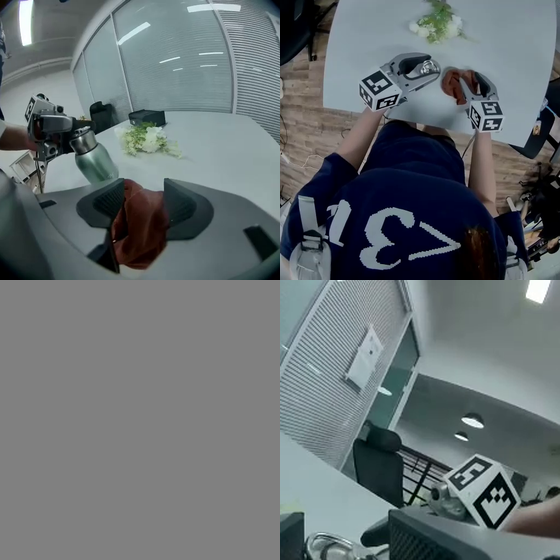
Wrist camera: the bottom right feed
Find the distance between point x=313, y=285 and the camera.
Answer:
716mm
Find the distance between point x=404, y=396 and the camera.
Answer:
2793mm
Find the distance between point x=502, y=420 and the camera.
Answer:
3584mm
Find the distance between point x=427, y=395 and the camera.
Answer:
3686mm
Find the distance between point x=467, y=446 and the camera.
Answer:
3490mm
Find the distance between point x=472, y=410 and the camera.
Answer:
3646mm
